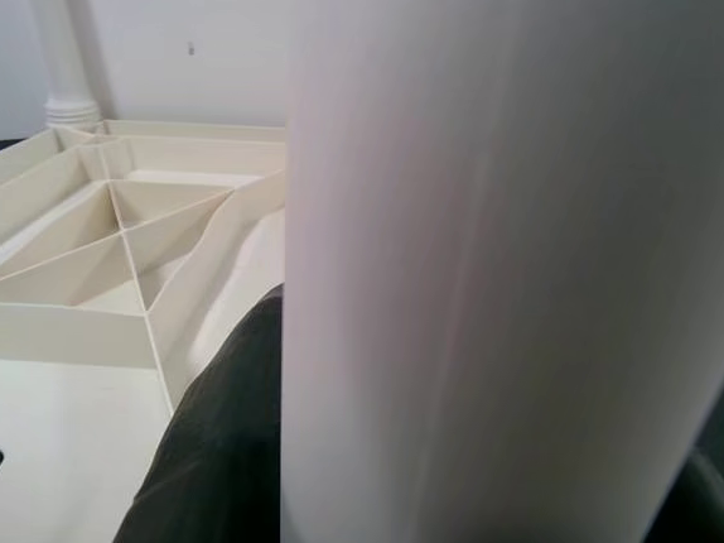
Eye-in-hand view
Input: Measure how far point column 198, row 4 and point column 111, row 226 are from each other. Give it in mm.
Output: Around 242 mm.
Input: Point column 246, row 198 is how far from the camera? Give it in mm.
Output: Roughly 380 mm from the viewpoint.
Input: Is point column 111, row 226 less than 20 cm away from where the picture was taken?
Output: no
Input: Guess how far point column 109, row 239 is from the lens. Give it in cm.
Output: 30.5 cm from the camera.
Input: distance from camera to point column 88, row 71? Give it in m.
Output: 0.496 m from the camera.
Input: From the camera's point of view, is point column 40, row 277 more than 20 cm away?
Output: yes
